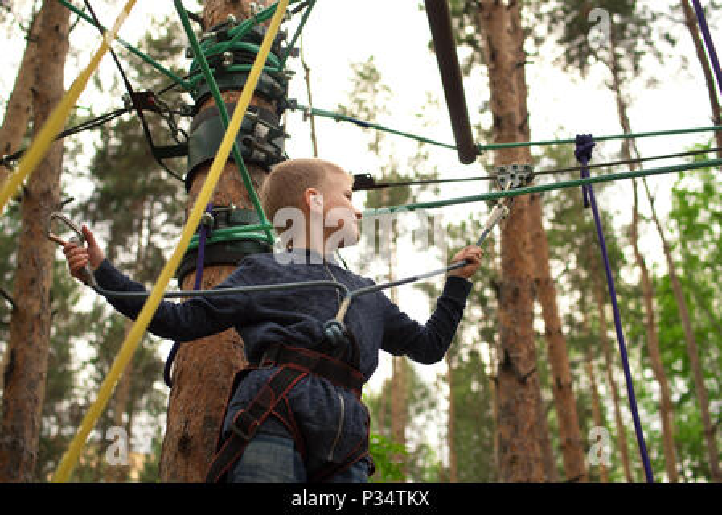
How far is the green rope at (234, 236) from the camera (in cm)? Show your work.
Endpoints: (192, 239), (267, 236)
Actual size ≈ 23.3 cm
Size in pixels = √((267 - 192)² + (239 - 236)²) = 75 px
Focal length ≈ 650 px
Distance from the camera = focal length × actual size / size in pixels = 650 × 23.3 / 75 = 201.9 cm
